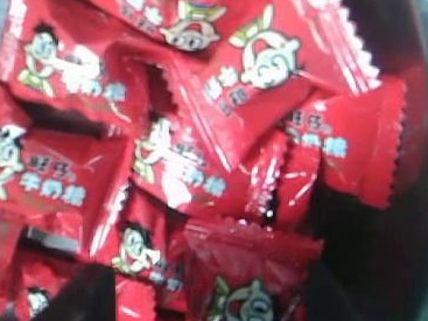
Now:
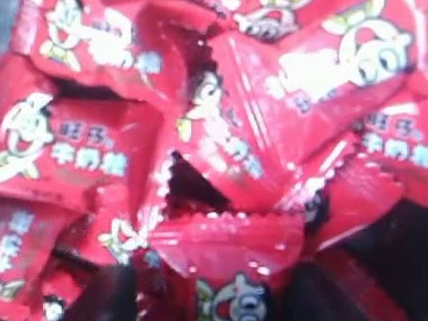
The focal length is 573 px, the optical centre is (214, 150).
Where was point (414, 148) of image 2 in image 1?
[325, 140]
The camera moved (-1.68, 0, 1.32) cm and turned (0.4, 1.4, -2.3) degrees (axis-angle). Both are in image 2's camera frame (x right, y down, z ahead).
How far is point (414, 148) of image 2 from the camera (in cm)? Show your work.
Match in image 1: (325, 140)
Lens distortion: small
Corrected for the turn = (325, 140) rotated by (-0.4, -1.4, 2.3) degrees = (311, 148)
Parallax in x = 311 - 414 = -103 px
Pixels from centre = 311 - 214 = 97 px
Depth = (focal length * move right - pixels from centre * move ahead) / parallax = (573 * (-1.68) - 97 * 1.32) / (-103) = (-962.64 - 128.04) / (-103) = -1090.68 / (-103) = 10.6 cm
